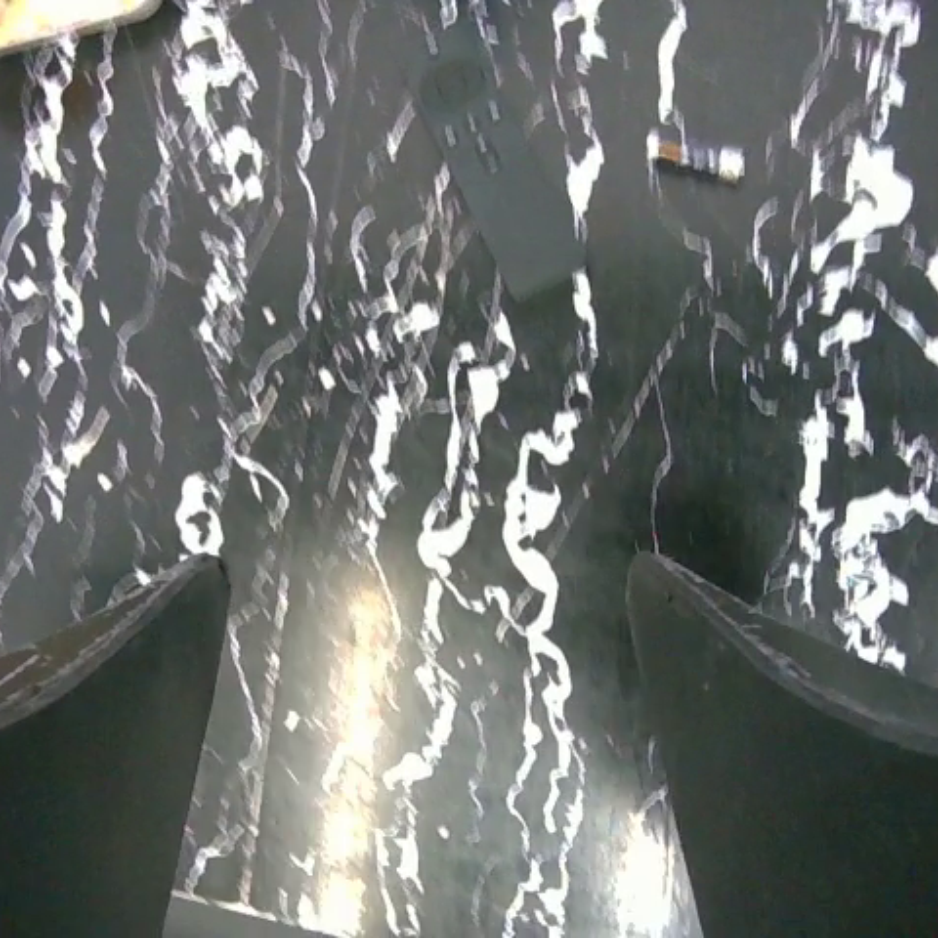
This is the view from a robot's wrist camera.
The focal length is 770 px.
Question: What's the sideways correction so the jaws line up with the remote control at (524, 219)? Answer in meters. Format: JSON Count left as positive.
Answer: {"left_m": -0.043}

Question: would 0.19 meters of forward travel leave the gripper short of the remote control
Format: JSON
Answer: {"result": true}

